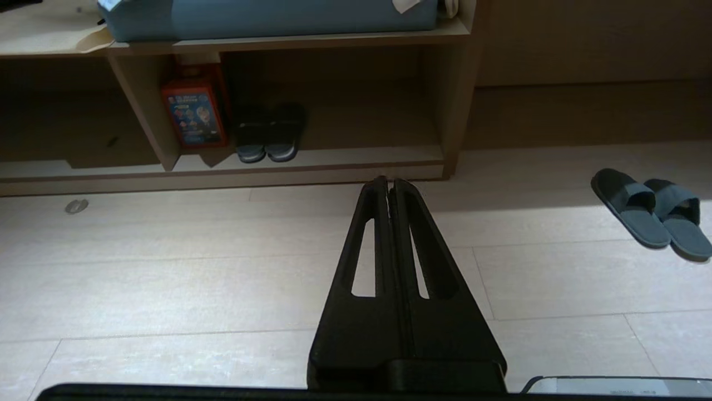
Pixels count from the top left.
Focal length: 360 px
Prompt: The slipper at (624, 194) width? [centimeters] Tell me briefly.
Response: A grasp on the slipper at (624, 194) requires a jaw opening of about 11.0 centimeters.

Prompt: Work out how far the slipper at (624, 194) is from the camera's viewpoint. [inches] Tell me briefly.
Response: Looking through the camera, the slipper at (624, 194) is about 37.7 inches away.

